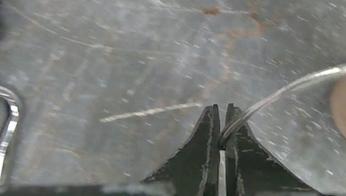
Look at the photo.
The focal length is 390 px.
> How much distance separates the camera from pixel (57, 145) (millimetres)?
It's roughly 277 millimeters from the lens.
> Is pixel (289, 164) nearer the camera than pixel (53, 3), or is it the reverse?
The closer one is pixel (289, 164).
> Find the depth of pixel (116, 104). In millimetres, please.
It's 284 millimeters away.
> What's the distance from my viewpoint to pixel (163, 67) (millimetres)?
That's 292 millimeters.
